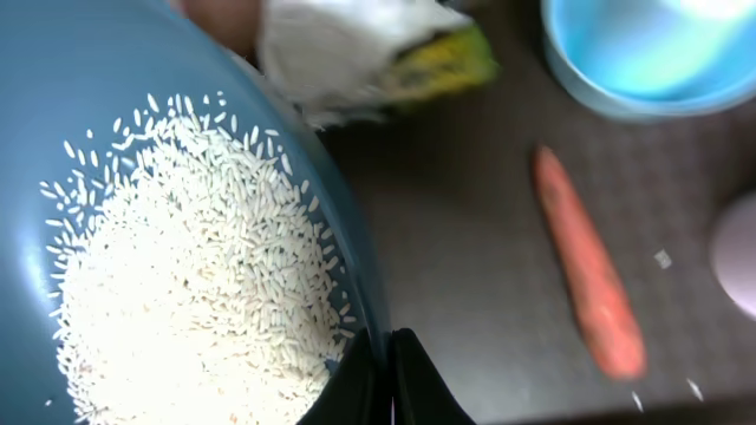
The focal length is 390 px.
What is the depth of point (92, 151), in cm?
13.8
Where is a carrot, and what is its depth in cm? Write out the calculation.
Position in the image: (610, 329)
Edges: (540, 147), (628, 377)
Size in pixels = sqrt((628 - 540)^2 + (377 - 147)^2) = 246 px
Real size ≈ 13.7 cm
Distance from the camera = focal length * real size / size in pixels = 390 * 13.7 / 246 = 21.7 cm
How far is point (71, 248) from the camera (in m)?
0.146
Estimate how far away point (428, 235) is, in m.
0.247
